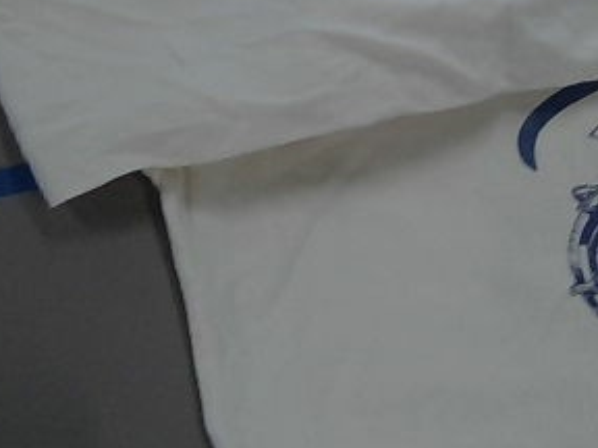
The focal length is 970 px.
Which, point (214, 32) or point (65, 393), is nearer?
point (65, 393)

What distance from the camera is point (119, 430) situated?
298 mm

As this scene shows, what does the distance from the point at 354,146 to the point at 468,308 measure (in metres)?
0.07

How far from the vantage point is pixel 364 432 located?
0.996ft

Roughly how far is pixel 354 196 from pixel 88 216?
89mm

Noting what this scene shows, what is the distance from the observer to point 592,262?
33.1 cm

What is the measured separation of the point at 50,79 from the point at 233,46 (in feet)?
0.21

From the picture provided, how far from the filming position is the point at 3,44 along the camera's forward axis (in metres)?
0.33

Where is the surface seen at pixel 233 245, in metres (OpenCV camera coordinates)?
(-0.021, 0.007, 0.318)

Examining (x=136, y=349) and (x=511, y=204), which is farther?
(x=511, y=204)

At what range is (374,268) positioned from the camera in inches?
12.61

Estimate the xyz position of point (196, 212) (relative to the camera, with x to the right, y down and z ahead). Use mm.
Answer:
(-34, -4, 321)

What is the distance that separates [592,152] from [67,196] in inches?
7.23

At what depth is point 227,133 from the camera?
320 millimetres

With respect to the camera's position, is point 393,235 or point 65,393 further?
point 393,235

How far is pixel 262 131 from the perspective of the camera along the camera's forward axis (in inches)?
12.73

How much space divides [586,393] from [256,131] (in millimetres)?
137

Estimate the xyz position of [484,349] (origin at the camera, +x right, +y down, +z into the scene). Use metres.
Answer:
(0.060, 0.041, 0.316)

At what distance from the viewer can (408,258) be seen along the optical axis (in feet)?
1.06

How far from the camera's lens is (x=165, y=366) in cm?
30.6

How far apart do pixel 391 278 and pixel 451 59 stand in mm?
82
